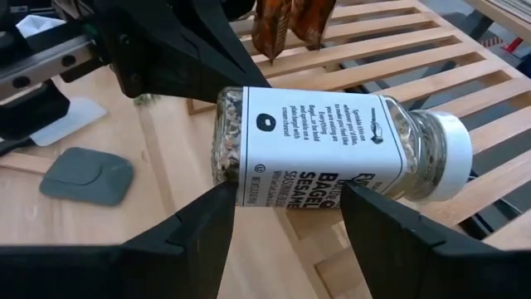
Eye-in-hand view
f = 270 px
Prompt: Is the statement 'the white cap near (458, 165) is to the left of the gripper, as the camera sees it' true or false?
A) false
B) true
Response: A) false

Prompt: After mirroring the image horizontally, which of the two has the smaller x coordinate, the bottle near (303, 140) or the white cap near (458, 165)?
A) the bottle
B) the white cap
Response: B) the white cap

